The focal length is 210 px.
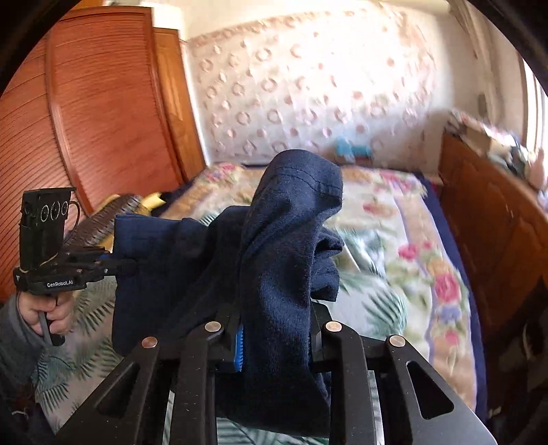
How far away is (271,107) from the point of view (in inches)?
56.36

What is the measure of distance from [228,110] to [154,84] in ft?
2.308

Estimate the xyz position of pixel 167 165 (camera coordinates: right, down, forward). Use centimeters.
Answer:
(-73.7, -44.4, 124.5)

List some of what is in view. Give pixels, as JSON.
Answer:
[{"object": "garment", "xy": [284, 223]}, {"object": "slatted wooden wardrobe", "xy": [86, 120]}]

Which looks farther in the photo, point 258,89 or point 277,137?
point 277,137

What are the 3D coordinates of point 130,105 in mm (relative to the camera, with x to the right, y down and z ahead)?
(-833, -718, 824)

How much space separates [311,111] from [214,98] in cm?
81.0

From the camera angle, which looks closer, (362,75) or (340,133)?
(362,75)

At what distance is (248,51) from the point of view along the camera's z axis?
3.791 ft

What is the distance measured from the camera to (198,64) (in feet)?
4.128

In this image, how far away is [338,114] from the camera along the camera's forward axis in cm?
133.5

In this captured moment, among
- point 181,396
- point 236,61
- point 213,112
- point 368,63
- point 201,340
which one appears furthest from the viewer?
point 213,112

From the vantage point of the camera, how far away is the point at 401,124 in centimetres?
122.6

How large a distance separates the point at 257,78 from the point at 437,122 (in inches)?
56.33

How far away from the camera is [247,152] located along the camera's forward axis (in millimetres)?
1742

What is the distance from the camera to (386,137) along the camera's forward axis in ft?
4.375

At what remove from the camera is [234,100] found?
4.748 ft

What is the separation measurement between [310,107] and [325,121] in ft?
0.498
